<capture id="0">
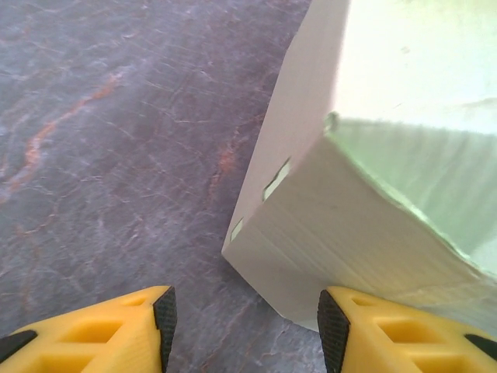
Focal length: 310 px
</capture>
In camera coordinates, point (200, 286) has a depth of 6.0 inches.
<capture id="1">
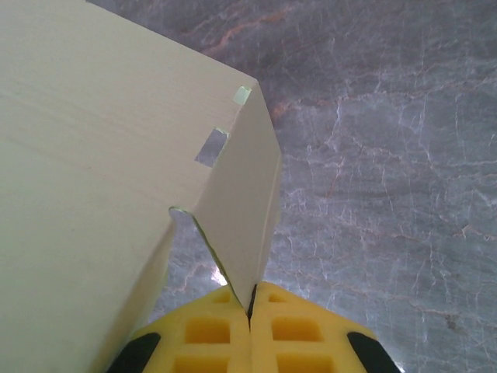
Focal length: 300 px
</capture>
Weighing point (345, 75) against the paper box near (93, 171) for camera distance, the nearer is the paper box near (93, 171).
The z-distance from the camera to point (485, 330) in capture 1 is 8.8 inches.
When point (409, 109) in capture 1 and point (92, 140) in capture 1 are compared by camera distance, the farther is point (409, 109) in capture 1.
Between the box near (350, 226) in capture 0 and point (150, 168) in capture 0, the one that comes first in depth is the box near (350, 226) in capture 0.
